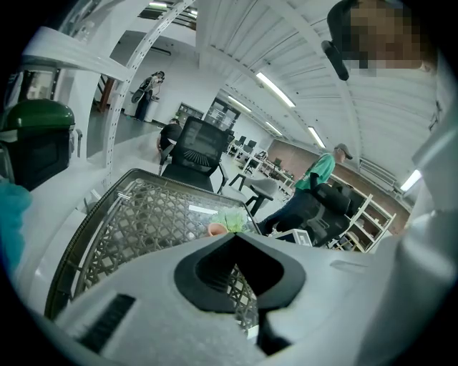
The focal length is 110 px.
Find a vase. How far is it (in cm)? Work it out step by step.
Pixel: (215, 229)
Opposite edges: (207, 229), (226, 229)
Span in the image = 226 - 207 = 19 px
Physical span ~ 4.0 cm
Depth = focal length * physical span / span in the image = 110 * 4.0 / 19 = 23.2 cm
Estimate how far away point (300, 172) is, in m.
4.015
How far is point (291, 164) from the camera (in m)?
4.343
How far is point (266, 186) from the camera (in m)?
1.192
